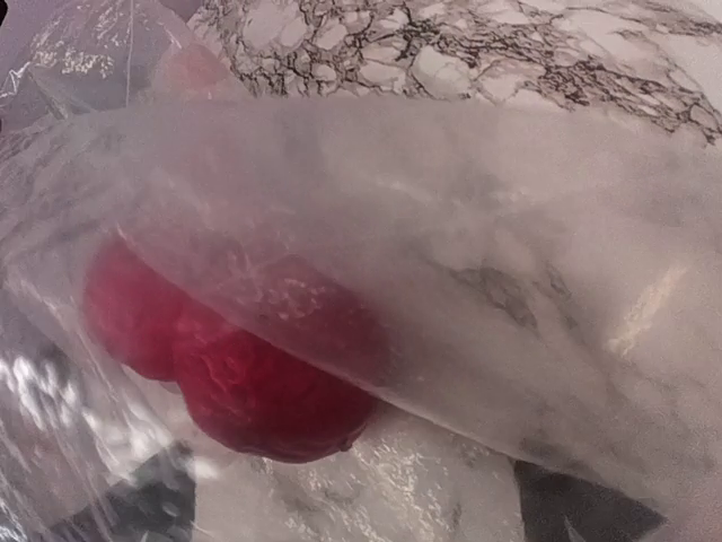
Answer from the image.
### From the camera, how far is point (646, 418)? Answer in a sentence.
Point (646, 418) sits about 9.1cm away.

### Judging from the image, how far is point (646, 418) from point (621, 246)? Tell me briefly.
Roughly 5.7cm in a straight line.

### How far is point (269, 42) to point (328, 472)? Tell me briefly.
Somewhere around 28.0cm.

### What distance is point (434, 416) from the camera at? Answer in a sentence.
It's about 13.0cm away.

### Pick the nearer of point (465, 378) and point (269, 42). Tell me briefly.
Closer: point (465, 378)

### I need to know if point (328, 472) is closer than 10cm to the camera.
no

### i need the depth for point (621, 246)
Tell me briefly.
Depth: 10.9cm.

